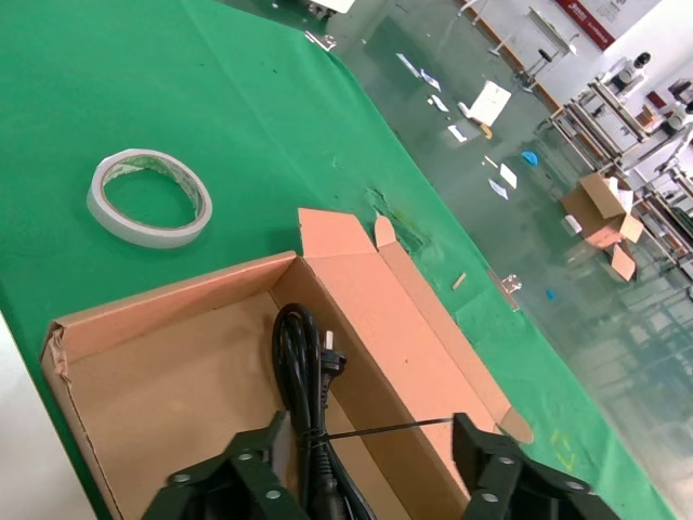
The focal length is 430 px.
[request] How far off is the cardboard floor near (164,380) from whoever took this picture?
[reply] approx. 27.5 cm
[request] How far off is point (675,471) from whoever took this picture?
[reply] approx. 273.7 cm
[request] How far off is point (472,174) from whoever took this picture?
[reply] approx. 328.7 cm
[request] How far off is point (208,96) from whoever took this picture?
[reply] approx. 47.4 cm
